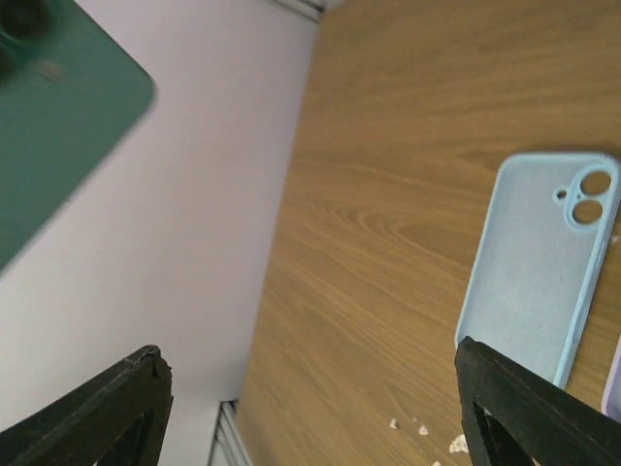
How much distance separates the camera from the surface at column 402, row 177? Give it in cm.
It's roughly 37.7 cm from the lens.

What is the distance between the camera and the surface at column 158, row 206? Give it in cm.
58.9 cm from the camera.

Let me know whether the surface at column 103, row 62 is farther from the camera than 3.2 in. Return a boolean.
True

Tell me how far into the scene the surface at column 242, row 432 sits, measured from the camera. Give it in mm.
Depth: 632 mm.

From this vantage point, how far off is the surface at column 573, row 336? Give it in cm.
The surface at column 573, row 336 sits about 22.3 cm away.

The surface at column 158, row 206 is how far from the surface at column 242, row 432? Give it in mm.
Around 397 mm, point to point.

